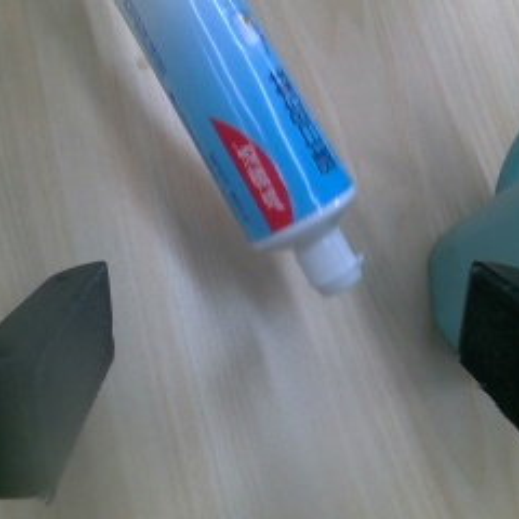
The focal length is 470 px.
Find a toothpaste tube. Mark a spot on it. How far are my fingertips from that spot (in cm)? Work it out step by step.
Where the fingertips would meet: at (280, 286), depth ~ 11.2 cm
Toothpaste tube: at (284, 182), depth ~ 13.2 cm
Forward = object depth - fingertip depth = 13.2 - 11.2 = 2.0 cm
Right of the fingertips ~ 0.3 cm
Down from the fingertips ~ -2.8 cm
Distance = sqrt(forward**2 + right**2 + down**2) = sqrt(2.0**2 + 0.3**2 + (-2.8)**2) = 3.5 cm
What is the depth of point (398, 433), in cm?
18.5
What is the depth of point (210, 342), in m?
0.18
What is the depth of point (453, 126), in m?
0.23
